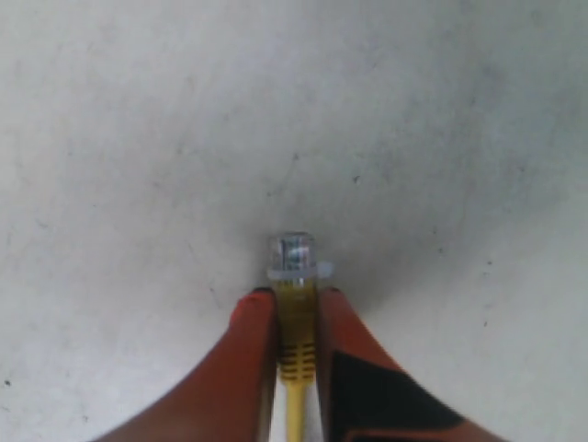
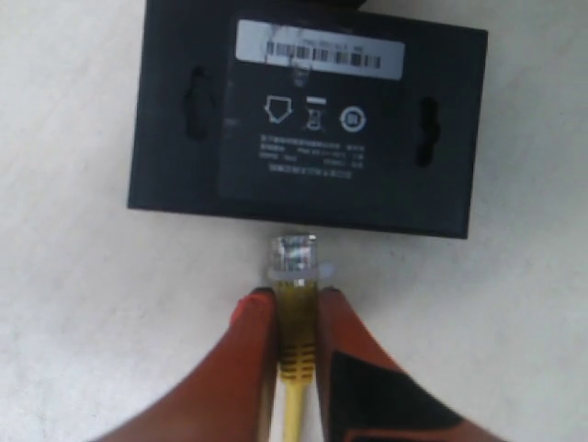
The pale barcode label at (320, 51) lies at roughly 102mm from the camera.
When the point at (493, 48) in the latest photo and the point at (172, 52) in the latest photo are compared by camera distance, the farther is the point at (493, 48) in the latest photo.
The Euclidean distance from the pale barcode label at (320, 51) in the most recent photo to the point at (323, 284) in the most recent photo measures 64mm.
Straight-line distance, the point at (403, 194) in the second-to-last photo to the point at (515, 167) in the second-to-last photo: 33mm.
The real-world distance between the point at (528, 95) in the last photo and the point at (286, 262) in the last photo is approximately 90mm.
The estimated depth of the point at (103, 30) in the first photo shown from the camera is 124mm.
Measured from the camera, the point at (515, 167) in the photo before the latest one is 132mm away.
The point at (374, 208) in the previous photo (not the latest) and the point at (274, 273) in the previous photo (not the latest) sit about 35mm from each other.
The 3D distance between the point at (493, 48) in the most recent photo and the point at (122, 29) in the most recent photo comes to 106mm.
